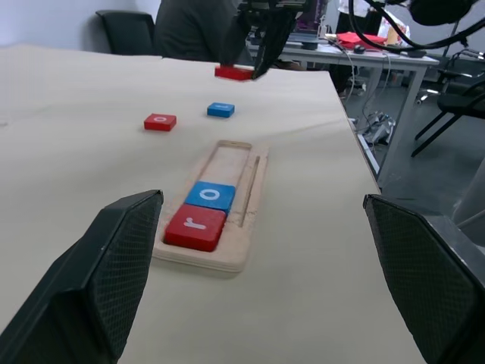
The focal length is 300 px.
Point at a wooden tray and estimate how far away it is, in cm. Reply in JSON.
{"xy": [235, 163], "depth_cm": 26.2}
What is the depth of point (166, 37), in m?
1.05
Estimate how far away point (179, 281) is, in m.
0.16
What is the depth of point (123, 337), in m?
0.07
